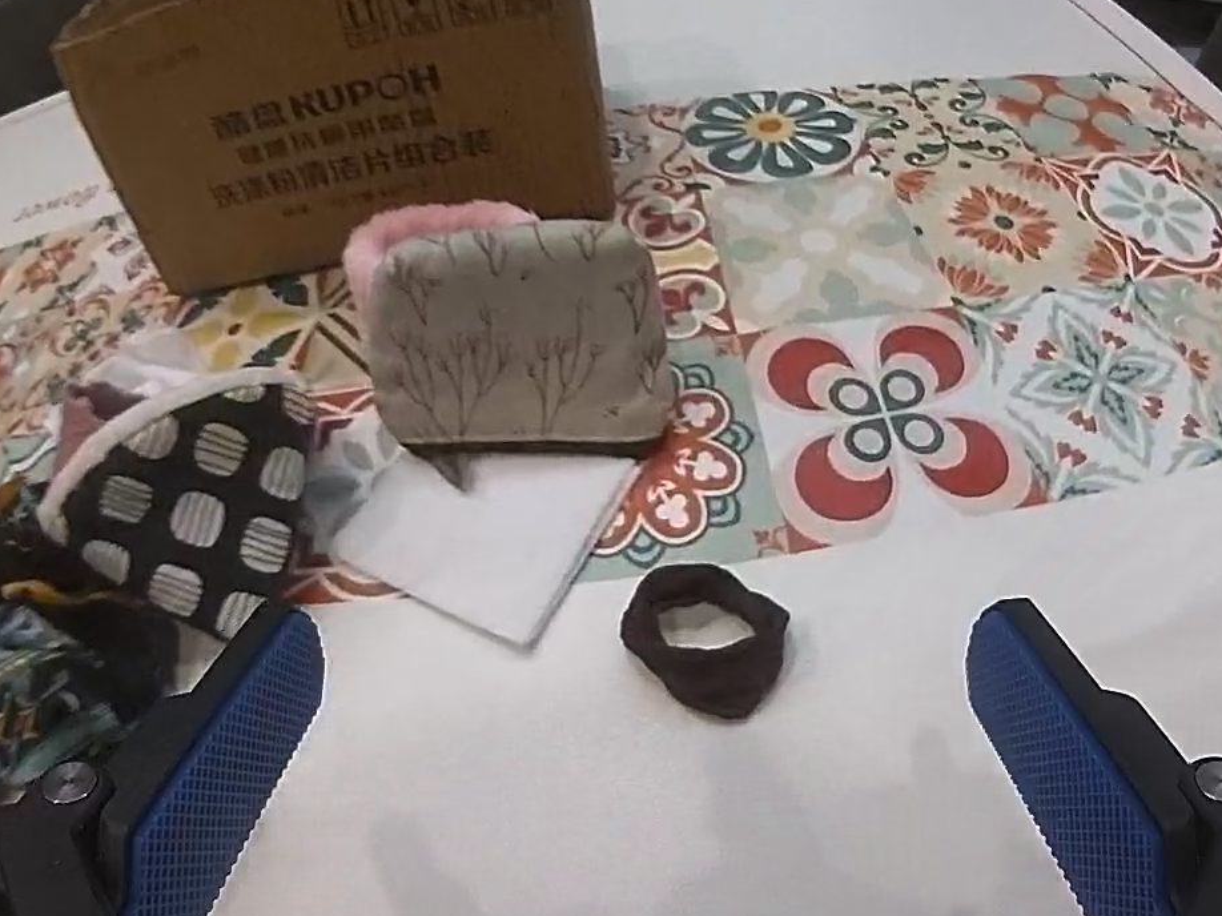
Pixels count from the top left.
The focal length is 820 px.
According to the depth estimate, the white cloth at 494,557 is 0.256 meters from the camera.
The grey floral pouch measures 0.101 meters across.
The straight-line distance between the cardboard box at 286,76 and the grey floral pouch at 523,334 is 0.152 meters.
